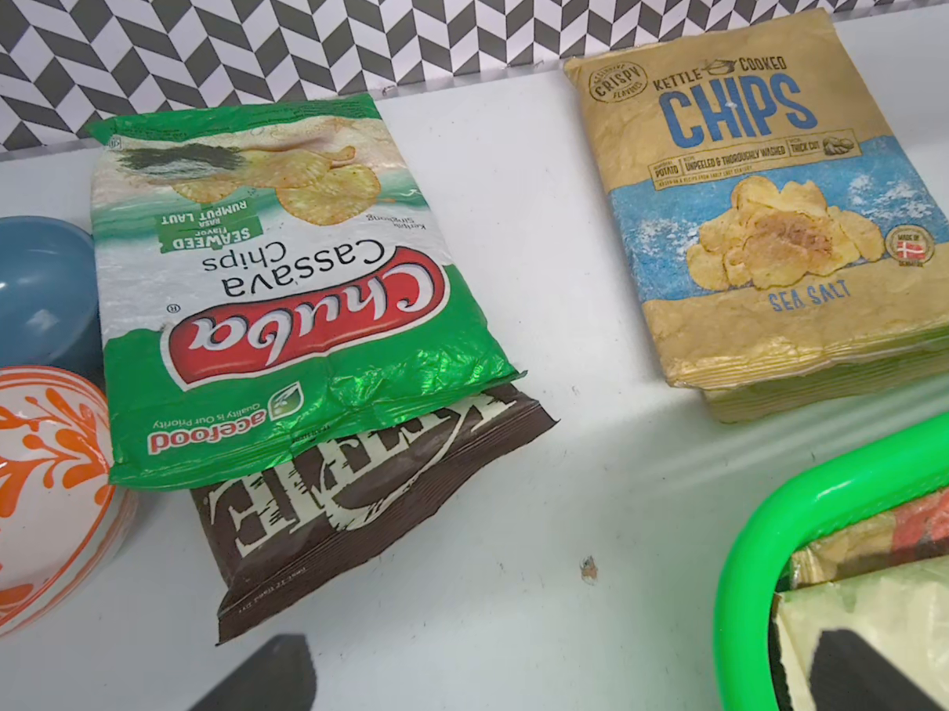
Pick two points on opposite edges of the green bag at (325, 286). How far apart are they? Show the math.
Real size ≈ 20.0 cm
Opposite edges: (100, 307), (460, 275)
Size in the image = √((460 − 100)² + (307 − 275)²) = 361 px
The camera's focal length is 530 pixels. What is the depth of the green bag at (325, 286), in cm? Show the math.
Depth = focal length × real size / size in the image = 530 × 20.0 / 361 = 29.4 cm
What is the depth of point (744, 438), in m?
0.314
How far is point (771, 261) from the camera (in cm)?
34.8
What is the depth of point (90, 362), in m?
0.297
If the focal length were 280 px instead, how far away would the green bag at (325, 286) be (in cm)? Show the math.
Depth = focal length × real size / size in the image = 280 × 20.0 / 361 = 15.5 cm
